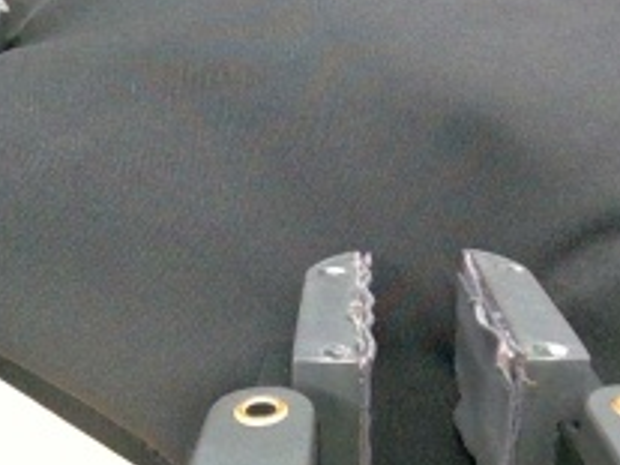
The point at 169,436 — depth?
Roughly 130 millimeters
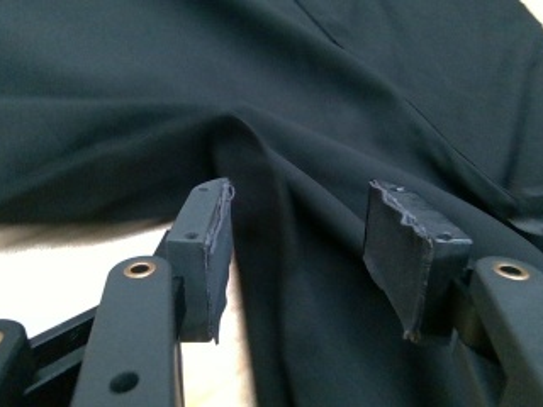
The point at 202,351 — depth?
Roughly 139 millimeters
